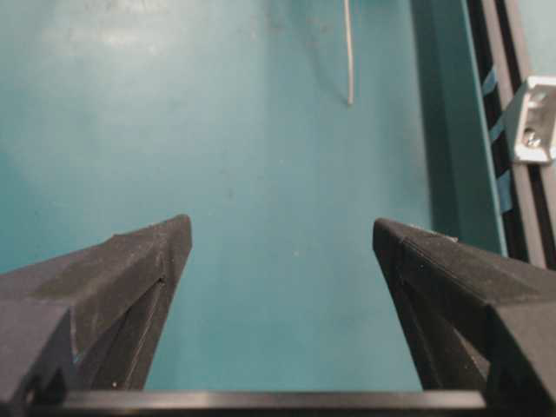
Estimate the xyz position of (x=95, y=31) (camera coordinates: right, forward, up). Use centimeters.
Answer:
(-10.4, 32.9, 10.3)

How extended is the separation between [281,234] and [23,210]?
129 millimetres

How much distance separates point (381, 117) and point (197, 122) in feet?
0.334

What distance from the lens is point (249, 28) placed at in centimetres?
33.4

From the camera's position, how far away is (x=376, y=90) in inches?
12.42

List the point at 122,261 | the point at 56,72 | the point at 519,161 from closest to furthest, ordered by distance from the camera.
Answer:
the point at 122,261
the point at 519,161
the point at 56,72

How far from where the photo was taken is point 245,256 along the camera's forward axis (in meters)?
0.268

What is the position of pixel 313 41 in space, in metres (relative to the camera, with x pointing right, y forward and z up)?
(0.026, 0.331, 0.098)

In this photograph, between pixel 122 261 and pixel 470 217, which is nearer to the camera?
pixel 122 261

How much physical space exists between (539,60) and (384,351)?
204mm

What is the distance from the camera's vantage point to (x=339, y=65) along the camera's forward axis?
1.060 ft

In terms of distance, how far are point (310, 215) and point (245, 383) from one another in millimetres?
88

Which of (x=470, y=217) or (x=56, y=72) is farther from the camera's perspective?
(x=56, y=72)

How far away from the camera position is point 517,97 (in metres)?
0.249

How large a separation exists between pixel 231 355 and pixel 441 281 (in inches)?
5.84

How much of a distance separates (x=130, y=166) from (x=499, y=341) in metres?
0.228

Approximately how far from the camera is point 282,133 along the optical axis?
0.987 ft

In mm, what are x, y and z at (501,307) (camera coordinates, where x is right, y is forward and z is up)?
(40, 94, -18)

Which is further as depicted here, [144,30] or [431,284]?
[144,30]

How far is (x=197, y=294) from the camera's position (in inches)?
10.18

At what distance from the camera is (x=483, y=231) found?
277mm

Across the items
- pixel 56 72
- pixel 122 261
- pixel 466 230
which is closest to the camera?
pixel 122 261

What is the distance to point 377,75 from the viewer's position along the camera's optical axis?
0.320 meters
